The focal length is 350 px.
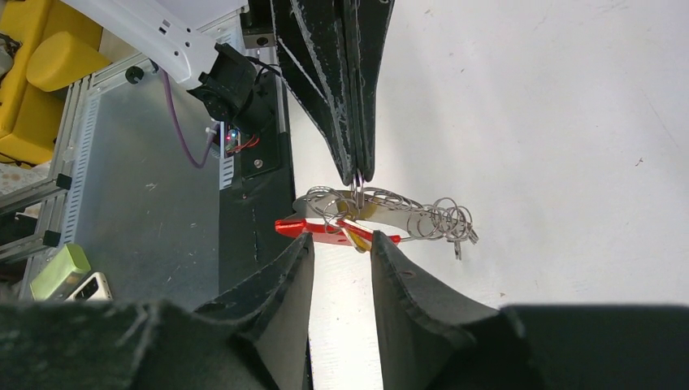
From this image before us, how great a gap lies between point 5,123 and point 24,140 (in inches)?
4.56

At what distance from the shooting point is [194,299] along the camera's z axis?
1.707 ft

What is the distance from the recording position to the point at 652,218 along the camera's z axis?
354mm

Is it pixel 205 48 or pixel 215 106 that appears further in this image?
pixel 215 106

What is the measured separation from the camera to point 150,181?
0.649 metres

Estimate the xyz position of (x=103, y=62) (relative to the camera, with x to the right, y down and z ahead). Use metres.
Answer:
(-1.547, -0.870, 2.221)

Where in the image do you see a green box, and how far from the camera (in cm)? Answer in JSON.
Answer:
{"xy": [62, 272], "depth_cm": 60.6}

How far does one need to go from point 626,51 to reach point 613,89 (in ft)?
0.184

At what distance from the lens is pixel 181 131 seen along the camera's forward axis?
0.668m

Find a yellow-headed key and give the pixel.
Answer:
[362, 237]

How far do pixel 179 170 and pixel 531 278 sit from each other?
57.9 cm

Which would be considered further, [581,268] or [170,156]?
[170,156]

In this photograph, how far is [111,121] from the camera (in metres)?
0.766

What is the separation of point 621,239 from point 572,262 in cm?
5.3

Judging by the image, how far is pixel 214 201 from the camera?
0.573 meters

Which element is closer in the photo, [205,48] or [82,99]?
[205,48]

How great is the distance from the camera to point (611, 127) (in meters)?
0.398

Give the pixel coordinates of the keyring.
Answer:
[355,192]

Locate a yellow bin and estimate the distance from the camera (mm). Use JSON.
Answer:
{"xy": [49, 56], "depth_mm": 2077}

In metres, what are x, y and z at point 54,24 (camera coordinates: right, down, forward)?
(-1.890, -1.125, 2.256)

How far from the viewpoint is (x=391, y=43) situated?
55.7cm
